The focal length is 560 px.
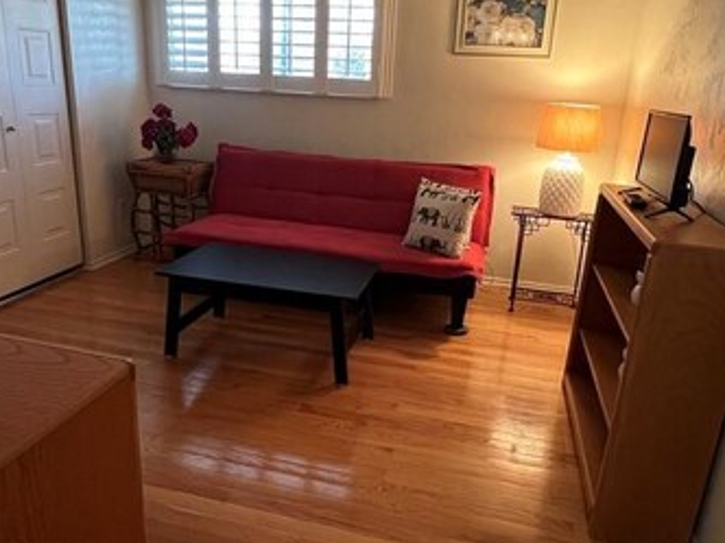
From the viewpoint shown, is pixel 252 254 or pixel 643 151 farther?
pixel 252 254

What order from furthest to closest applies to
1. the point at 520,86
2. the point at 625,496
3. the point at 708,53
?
the point at 520,86 > the point at 708,53 > the point at 625,496

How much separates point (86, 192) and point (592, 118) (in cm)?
310

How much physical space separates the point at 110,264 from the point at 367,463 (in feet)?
8.61

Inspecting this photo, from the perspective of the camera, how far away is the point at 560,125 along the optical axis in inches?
118

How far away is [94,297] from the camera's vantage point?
3296 millimetres

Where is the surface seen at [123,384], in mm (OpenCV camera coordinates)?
(-406, 190, 973)

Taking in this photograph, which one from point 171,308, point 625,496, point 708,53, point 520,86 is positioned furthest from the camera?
point 520,86

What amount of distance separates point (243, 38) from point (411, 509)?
3136mm

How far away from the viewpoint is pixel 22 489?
80 cm

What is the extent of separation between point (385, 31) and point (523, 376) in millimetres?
2220

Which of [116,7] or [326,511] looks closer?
[326,511]

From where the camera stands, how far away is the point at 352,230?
3403 mm

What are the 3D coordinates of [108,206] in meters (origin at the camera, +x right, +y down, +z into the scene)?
(-1.73, -0.46, 3.83)

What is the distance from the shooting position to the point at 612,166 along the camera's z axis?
132 inches

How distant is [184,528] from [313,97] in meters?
2.77

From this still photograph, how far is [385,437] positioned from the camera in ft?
6.96

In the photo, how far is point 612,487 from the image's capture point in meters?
1.66

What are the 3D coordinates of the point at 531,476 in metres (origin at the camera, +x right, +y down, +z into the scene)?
(0.59, 0.70, 1.95)

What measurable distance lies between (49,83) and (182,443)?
92.9 inches

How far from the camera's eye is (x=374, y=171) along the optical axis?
3.42 meters

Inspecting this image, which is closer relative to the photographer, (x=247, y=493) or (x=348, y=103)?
(x=247, y=493)

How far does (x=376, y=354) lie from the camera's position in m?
2.73
